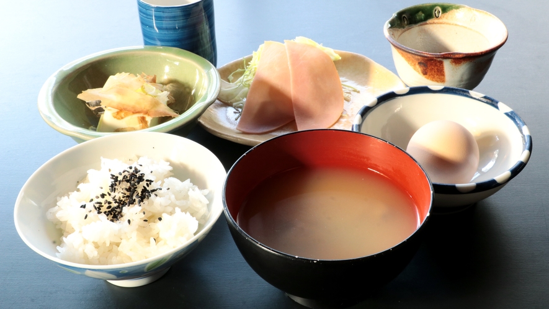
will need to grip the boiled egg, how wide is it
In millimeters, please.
42

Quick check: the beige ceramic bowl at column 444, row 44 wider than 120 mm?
no

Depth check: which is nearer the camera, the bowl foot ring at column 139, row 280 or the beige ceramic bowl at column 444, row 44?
bowl foot ring

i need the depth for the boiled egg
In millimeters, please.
382

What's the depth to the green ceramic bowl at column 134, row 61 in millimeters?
494

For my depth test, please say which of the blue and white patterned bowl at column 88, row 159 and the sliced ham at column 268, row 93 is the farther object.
sliced ham

